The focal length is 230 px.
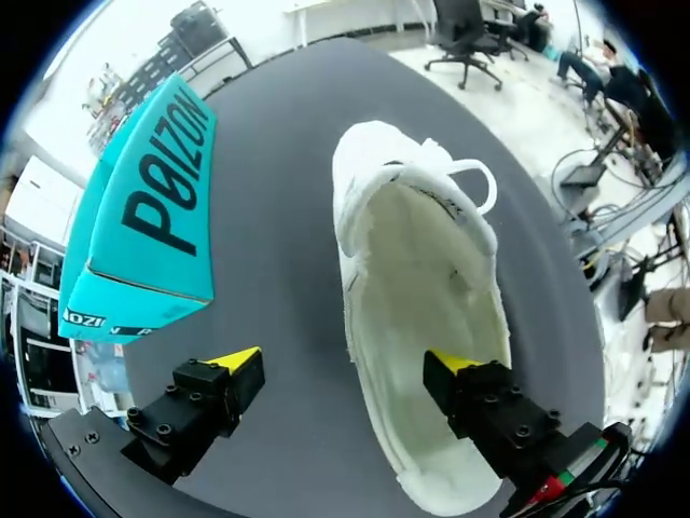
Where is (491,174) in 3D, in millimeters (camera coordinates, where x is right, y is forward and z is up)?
(160, 199, 100)

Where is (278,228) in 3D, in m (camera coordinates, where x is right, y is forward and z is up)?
(-0.071, 0.233, 0.039)

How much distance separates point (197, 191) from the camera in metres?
0.249

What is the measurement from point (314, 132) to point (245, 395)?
297 mm

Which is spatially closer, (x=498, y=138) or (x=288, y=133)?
(x=498, y=138)

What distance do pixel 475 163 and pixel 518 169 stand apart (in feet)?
0.200

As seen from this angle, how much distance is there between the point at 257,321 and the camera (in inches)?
8.26

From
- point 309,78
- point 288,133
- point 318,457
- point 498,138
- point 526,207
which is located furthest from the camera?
point 309,78

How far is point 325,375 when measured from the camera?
0.183 metres

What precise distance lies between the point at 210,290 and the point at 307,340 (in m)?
0.130

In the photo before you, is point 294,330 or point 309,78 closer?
point 294,330

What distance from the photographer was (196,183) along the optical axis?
0.249 m

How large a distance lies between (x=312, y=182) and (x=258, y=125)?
18.0 centimetres

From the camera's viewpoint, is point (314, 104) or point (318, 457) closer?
point (318, 457)

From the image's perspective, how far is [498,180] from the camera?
196 millimetres

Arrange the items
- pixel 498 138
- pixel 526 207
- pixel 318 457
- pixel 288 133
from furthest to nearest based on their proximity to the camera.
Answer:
1. pixel 288 133
2. pixel 498 138
3. pixel 526 207
4. pixel 318 457

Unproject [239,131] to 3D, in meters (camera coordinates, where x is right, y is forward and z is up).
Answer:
(-0.179, 0.308, 0.226)

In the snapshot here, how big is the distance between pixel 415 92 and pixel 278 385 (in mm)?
413

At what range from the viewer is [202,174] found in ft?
0.874

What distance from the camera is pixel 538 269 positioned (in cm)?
16.4

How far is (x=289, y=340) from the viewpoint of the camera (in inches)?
7.81

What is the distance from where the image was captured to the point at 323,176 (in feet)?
0.785

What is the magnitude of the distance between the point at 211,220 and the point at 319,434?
0.280 meters
